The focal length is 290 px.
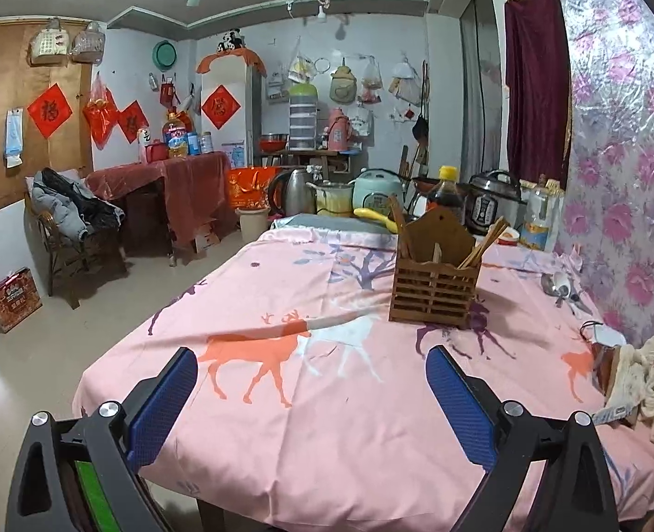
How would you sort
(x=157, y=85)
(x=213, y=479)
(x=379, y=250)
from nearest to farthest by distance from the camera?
1. (x=213, y=479)
2. (x=379, y=250)
3. (x=157, y=85)

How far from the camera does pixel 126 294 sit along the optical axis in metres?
1.466

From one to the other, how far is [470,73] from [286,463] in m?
2.782

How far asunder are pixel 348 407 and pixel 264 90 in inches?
113.44

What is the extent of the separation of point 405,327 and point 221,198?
2061 millimetres

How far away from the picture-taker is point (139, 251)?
209.6 centimetres

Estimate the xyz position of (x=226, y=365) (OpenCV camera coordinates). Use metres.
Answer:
(-0.142, 0.141, 0.370)

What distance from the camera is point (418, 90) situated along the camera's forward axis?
2.130 m

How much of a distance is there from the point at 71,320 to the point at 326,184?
1.629 m

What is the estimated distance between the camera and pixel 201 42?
2.233m

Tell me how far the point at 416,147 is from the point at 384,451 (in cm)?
260.0

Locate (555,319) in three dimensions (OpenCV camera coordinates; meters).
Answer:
(0.496, 0.112, 0.458)

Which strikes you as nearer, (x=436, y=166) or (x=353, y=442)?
(x=353, y=442)

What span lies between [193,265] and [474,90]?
8.911 feet

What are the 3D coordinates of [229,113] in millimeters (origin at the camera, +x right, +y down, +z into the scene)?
(-887, -1414, 2249)

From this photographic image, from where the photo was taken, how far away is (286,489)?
0.693ft

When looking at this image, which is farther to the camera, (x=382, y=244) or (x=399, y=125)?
(x=399, y=125)

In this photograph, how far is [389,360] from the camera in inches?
15.53

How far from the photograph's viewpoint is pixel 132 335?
395 mm

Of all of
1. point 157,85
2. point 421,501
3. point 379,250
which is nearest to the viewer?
point 421,501

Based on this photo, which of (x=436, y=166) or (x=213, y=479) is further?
(x=436, y=166)

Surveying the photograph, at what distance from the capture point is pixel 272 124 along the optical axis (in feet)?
8.343

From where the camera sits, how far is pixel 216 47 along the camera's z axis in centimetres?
224.0
